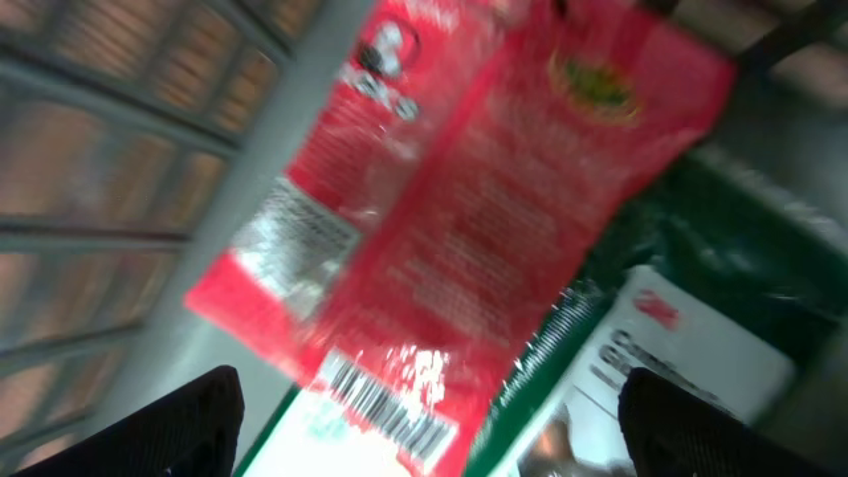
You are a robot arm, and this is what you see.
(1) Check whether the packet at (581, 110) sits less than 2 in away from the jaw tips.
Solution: No.
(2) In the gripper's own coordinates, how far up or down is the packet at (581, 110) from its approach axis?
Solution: Up 2.0 in.
